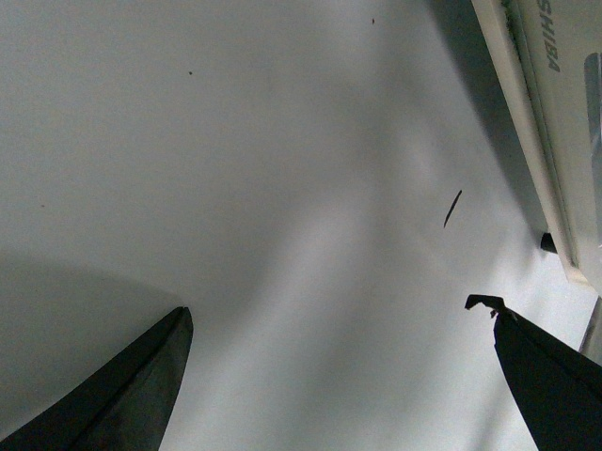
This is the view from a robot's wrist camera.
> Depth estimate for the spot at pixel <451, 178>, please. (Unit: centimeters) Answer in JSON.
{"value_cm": 19.0}
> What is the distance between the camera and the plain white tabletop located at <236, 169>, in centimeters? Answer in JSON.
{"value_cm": 10.4}
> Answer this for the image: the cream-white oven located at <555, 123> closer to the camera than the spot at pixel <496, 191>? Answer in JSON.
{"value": true}
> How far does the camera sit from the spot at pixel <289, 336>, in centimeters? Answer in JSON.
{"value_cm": 13.2}
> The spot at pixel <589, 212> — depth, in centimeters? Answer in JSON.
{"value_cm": 20.5}
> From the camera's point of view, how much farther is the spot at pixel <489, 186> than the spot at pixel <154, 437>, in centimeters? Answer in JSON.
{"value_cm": 14.7}
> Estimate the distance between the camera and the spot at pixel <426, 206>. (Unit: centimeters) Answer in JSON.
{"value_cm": 18.0}
